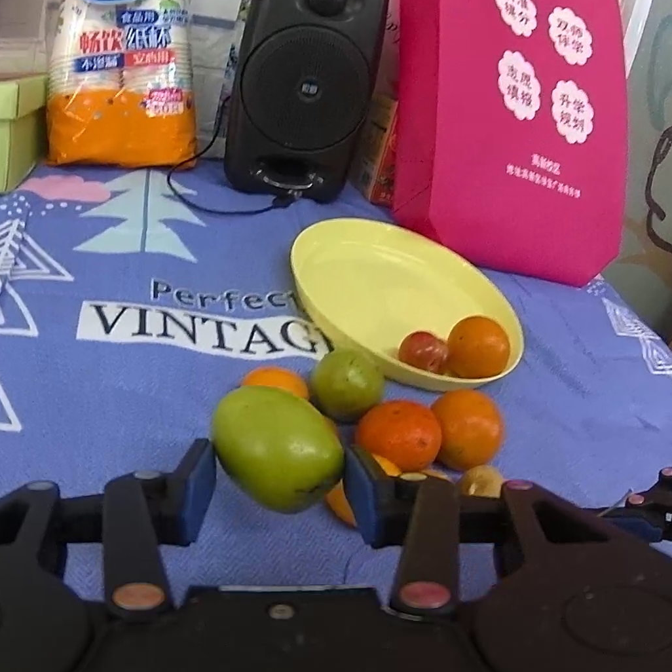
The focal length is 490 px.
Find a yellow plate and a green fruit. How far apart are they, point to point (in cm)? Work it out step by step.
Yellow plate: pixel (372, 283), depth ≈ 37.1 cm
Green fruit: pixel (274, 442), depth ≈ 14.1 cm
Offset in the image plane ≈ 10.3 cm
Depth offset = 37.1 − 14.1 = 23.0 cm
Distance = √(offset in the image plane² + depth offset²) = √(10.3² + 23.0²) = 25.2 cm
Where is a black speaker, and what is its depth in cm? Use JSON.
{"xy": [310, 49], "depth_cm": 37.7}
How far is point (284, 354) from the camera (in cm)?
28.6
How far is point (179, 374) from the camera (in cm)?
25.1
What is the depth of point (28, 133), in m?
0.36
